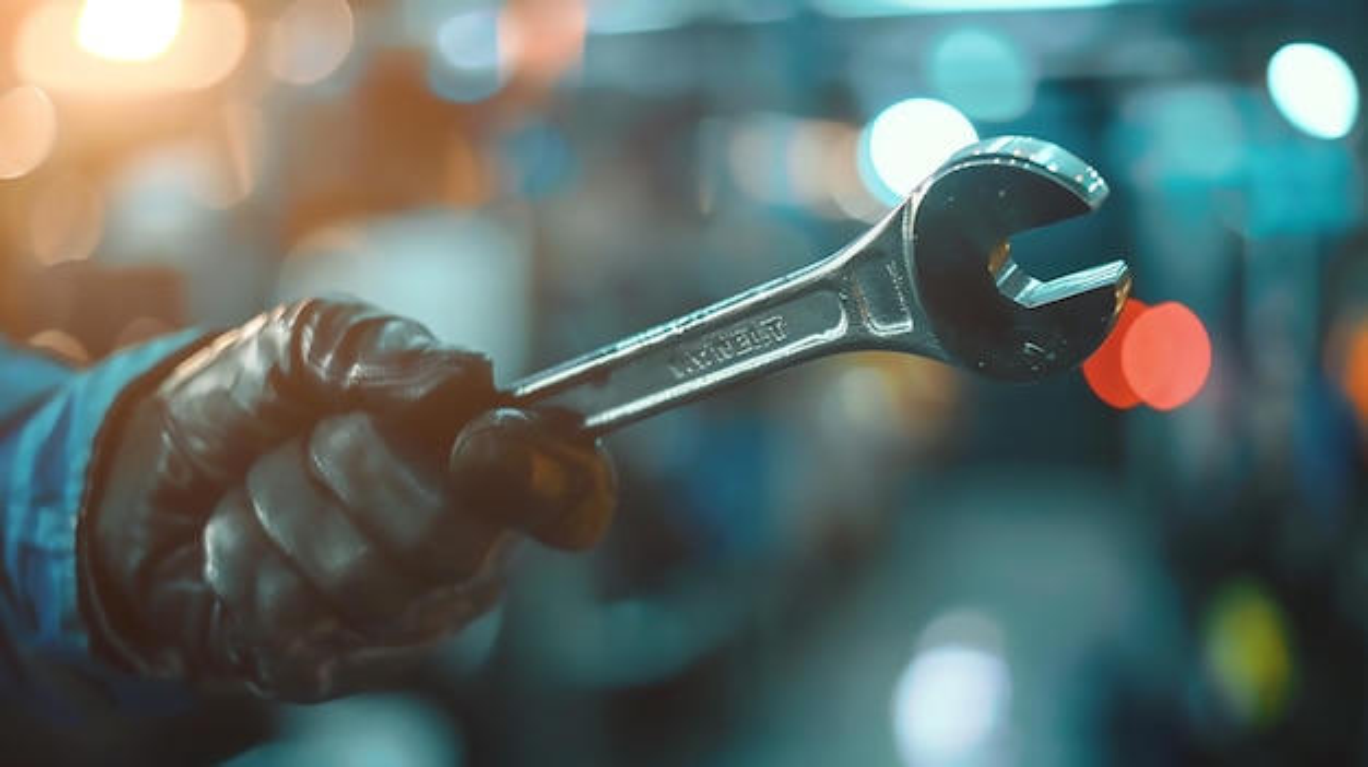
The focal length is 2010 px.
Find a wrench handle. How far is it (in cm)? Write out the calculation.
Location: (698, 350)
Opposite edges: (523, 403), (842, 302)
Span in the image = √((842 - 523)² + (403 - 302)²) = 335 px
True span ≈ 8.5 cm
Distance = focal length · true span / span in the image = 2010 · 8.5 / 335 = 51.0 cm
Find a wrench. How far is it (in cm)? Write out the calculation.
Location: (881, 298)
Opposite edges: (523, 403), (1104, 197)
Span in the image = √((1104 - 523)² + (403 - 197)²) = 616 px
True span ≈ 15.2 cm
Distance = focal length · true span / span in the image = 2010 · 15.2 / 616 = 49.6 cm
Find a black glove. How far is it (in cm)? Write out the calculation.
Location: (317, 505)
Opposite edges: (81, 567), (588, 440)
Span in the image = √((588 - 81)² + (567 - 440)²) = 523 px
True span ≈ 15.1 cm
Distance = focal length · true span / span in the image = 2010 · 15.1 / 523 = 58.0 cm
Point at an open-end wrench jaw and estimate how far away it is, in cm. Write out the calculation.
Location: (986, 269)
Opposite edges: (977, 145), (1036, 379)
Span in the image = √((1036 - 977)² + (379 - 145)²) = 241 px
True span ≈ 5.9 cm
Distance = focal length · true span / span in the image = 2010 · 5.9 / 241 = 49.2 cm
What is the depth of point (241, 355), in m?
0.588
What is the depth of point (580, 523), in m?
0.569
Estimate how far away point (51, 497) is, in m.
0.638
